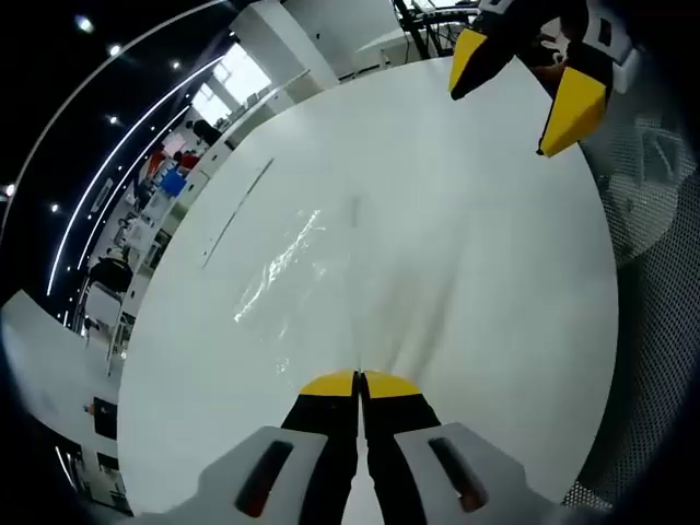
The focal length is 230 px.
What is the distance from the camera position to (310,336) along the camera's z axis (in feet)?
0.68

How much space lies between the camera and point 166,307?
1.498ft

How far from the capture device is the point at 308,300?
229 mm

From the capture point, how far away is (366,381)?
10.0 cm

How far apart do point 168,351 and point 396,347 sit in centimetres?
48.4

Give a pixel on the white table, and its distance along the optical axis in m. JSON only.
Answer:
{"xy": [503, 284], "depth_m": 0.146}

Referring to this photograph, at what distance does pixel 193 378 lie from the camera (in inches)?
10.45

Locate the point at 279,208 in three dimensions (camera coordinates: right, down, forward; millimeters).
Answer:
(-124, -91, 355)

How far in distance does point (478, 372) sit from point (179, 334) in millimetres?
491

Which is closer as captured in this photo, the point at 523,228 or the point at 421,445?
the point at 421,445

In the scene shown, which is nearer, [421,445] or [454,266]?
[421,445]

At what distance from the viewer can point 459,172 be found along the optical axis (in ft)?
0.71

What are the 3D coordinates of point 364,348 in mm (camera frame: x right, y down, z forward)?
(7, 67, 177)

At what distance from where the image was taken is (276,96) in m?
2.33

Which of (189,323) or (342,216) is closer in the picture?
(342,216)

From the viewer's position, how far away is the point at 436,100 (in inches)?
12.44

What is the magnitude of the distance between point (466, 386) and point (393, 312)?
0.08 meters

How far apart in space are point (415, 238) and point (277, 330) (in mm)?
167

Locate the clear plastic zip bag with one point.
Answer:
[287,260]
